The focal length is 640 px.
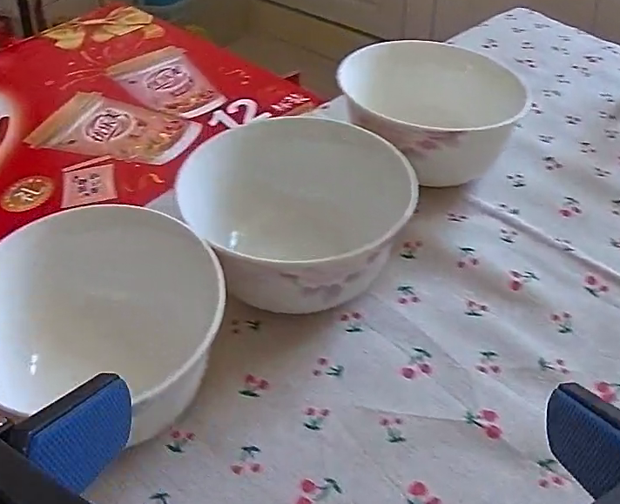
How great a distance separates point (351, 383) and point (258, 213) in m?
0.10

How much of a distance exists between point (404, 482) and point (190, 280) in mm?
116

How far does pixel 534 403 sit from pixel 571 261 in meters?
0.10

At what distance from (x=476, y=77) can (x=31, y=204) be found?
0.30m

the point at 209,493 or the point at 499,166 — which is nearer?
the point at 209,493

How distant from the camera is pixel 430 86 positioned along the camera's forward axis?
1.311 feet

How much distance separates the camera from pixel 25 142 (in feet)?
1.53

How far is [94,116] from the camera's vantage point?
49.0 cm

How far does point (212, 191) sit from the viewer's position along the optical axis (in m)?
0.31

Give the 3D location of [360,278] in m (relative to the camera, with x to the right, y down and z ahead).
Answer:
(0.022, 0.012, 0.282)

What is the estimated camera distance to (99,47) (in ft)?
1.87

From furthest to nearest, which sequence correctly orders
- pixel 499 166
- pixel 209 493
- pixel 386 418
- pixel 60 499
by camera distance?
1. pixel 499 166
2. pixel 386 418
3. pixel 209 493
4. pixel 60 499

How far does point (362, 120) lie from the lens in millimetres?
340

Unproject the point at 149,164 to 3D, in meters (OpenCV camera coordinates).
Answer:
(-0.111, -0.060, 0.437)

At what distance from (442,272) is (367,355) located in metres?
0.07

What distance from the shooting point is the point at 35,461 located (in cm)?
9.5

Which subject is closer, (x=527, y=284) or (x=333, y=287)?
(x=333, y=287)

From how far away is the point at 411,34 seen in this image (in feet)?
4.84

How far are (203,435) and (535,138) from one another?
292 mm

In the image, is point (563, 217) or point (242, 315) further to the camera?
point (563, 217)

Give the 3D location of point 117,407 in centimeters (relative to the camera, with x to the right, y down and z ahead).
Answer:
(-3.9, 3.1, 12.4)

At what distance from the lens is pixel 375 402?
0.27 metres

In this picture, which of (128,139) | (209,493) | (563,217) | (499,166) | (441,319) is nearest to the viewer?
(209,493)
